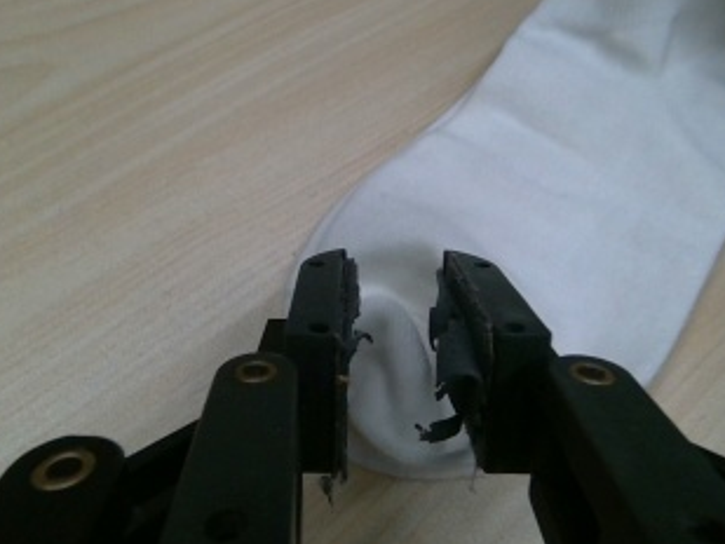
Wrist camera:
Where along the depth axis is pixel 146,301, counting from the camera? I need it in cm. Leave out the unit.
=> 12.1
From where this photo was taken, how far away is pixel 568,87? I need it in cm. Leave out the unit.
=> 17.0
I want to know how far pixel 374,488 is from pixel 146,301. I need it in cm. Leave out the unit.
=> 6.8
